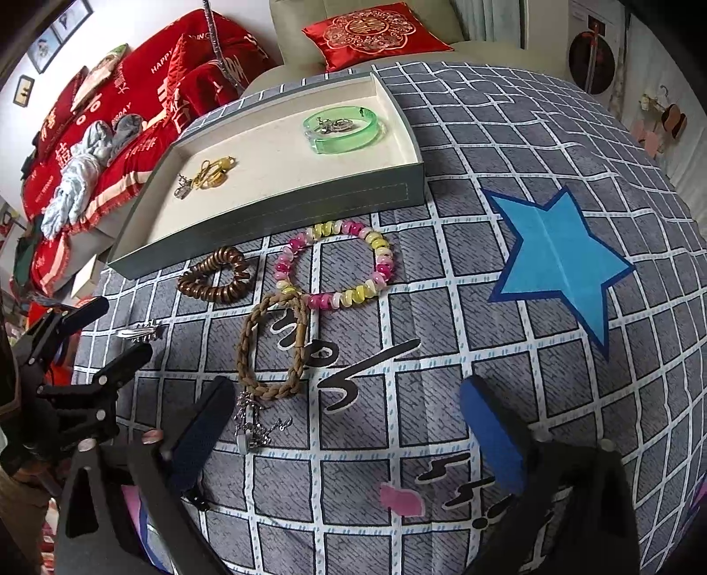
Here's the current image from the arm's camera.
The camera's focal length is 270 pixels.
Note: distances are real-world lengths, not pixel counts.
Between pixel x=210, y=333 and pixel x=395, y=482, what's the distance? Answer in a sentence.
Answer:
The 3D distance between pixel x=210, y=333 and pixel x=395, y=482 comes to 143mm.
Please identify which of pixel x=395, y=482 and pixel x=129, y=277 is nearest the camera. Answer in a sentence.
Answer:
Of pixel x=395, y=482 and pixel x=129, y=277, the camera is closer to pixel x=395, y=482.
Are the camera and pixel x=356, y=136 less than 90mm apart? Write 1 for yes and 0 for no.
Answer:
0
Which is further off, pixel x=210, y=333 or pixel x=409, y=318? Answer in a sentence.
Answer:
Measured from the camera, the farther of pixel x=210, y=333 and pixel x=409, y=318 is pixel x=210, y=333.
How far is pixel x=525, y=151 to pixel x=356, y=136? Answer in a sentence.
Answer:
From pixel x=525, y=151 to pixel x=356, y=136 it is 153mm.
